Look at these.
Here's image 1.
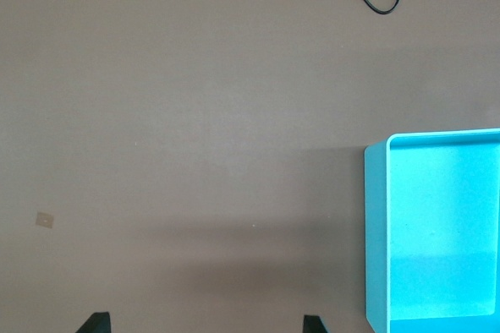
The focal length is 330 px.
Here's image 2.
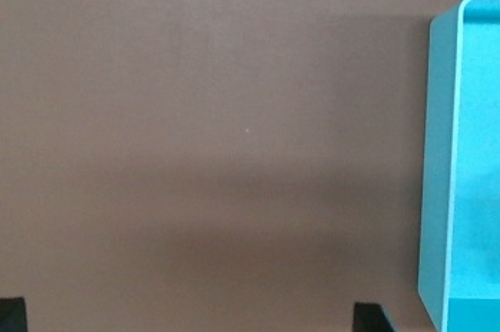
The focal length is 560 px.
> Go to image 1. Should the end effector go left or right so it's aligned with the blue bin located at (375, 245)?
right
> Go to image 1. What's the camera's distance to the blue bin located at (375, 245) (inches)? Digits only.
19.8
